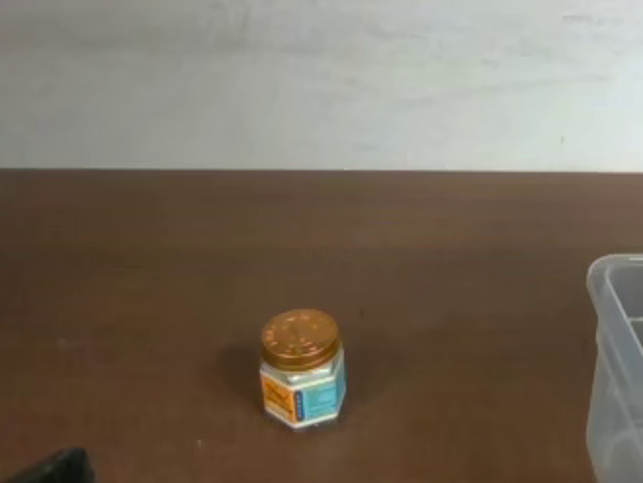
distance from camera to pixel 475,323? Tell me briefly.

The z-distance from the camera to pixel 475,323 is 40.8 cm.

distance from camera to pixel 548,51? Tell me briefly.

The z-distance from the camera to pixel 548,51 is 56.3 cm.

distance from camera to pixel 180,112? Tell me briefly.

The z-distance from the camera to pixel 180,112 is 63.8 cm.

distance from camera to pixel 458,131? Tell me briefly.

The z-distance from the camera to pixel 458,131 is 61.1 cm.

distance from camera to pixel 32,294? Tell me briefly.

The z-distance from the camera to pixel 32,294 is 47.7 cm.

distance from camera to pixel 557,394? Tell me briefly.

The z-distance from the camera to pixel 557,394 is 34.5 cm.

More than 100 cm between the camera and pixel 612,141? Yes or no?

no

